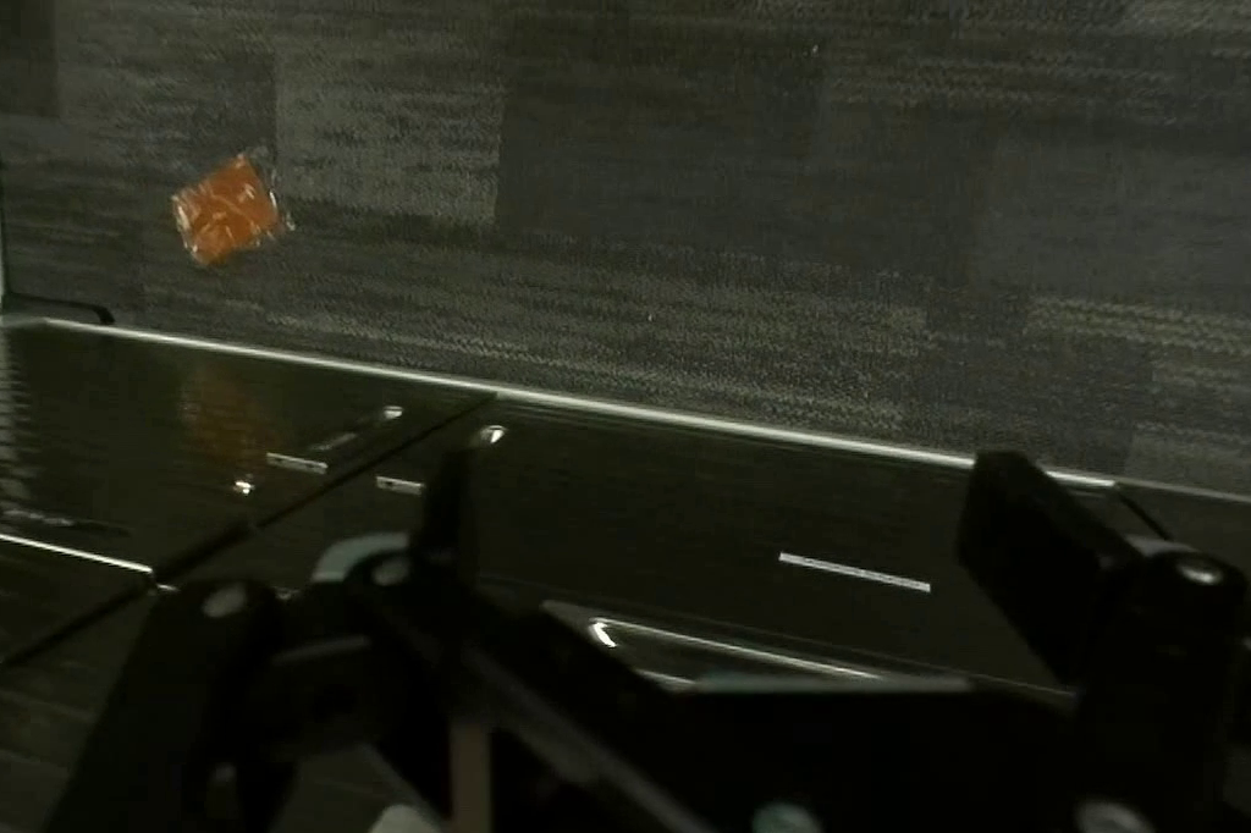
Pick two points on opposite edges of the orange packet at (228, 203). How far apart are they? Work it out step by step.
Actual size ≈ 11.8 cm
Edge pixels: (213, 168), (248, 249)
Apparent size = √((248 − 213)² + (249 − 168)²) = 88 px
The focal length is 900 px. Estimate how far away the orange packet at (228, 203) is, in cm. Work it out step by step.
Depth = focal length × actual size / apparent size = 900 × 11.8 / 88 = 120.7 cm
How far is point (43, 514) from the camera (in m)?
0.540
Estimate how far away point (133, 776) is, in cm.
7.9
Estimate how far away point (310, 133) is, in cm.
119.0
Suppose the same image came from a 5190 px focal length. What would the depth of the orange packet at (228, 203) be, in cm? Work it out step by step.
Depth = focal length × actual size / apparent size = 5190 × 11.8 / 88 = 695.9 cm
